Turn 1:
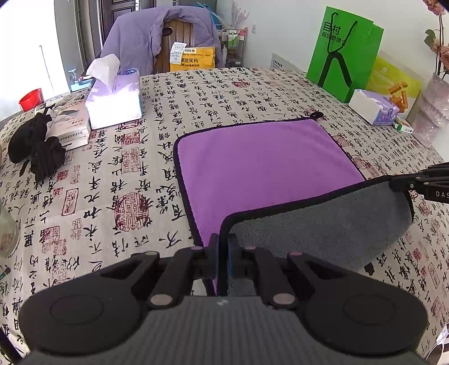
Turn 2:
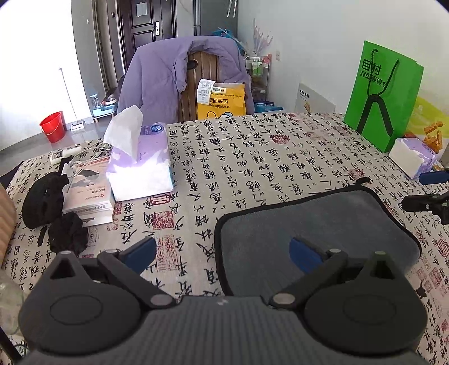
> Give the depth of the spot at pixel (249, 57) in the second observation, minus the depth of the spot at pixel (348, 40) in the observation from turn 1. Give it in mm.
1285
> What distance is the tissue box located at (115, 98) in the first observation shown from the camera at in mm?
302
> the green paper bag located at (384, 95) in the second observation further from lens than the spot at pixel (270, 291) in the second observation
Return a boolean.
true
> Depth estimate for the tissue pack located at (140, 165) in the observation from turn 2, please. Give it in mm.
287
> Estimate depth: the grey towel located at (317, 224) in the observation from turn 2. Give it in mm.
276
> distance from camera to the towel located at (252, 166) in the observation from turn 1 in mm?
289
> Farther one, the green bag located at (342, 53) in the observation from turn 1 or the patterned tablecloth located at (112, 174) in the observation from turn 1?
green bag
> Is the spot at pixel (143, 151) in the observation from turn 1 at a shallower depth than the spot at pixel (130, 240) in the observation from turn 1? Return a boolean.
false
